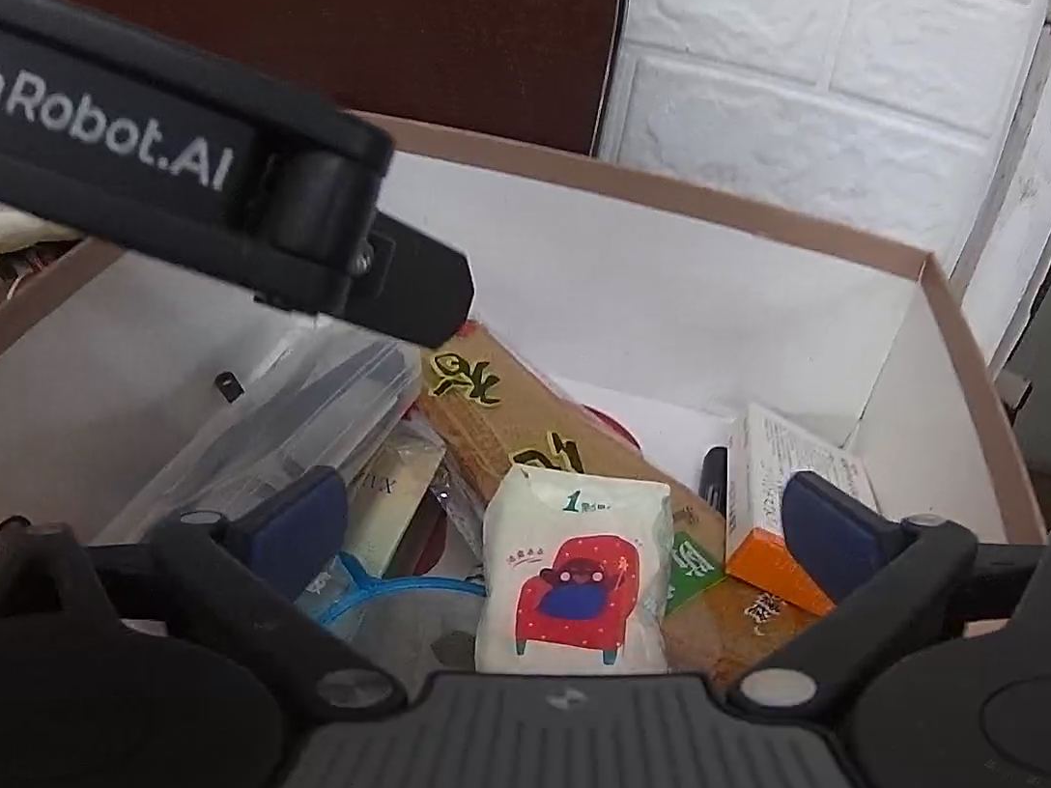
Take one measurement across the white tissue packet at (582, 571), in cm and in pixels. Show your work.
Physical size ≈ 5.2 cm
Edges: (485, 568), (668, 575)
Size in the image = √((668 − 485)² + (575 − 568)²) = 183 px
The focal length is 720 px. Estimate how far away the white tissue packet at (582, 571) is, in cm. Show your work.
Depth = focal length × physical size ÷ size in the image = 720 × 5.2 ÷ 183 = 20.5 cm
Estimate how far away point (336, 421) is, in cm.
22.1
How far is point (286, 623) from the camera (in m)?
0.066
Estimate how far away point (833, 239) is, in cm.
29.7
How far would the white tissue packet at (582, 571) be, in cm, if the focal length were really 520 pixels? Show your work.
Depth = focal length × physical size ÷ size in the image = 520 × 5.2 ÷ 183 = 14.8 cm
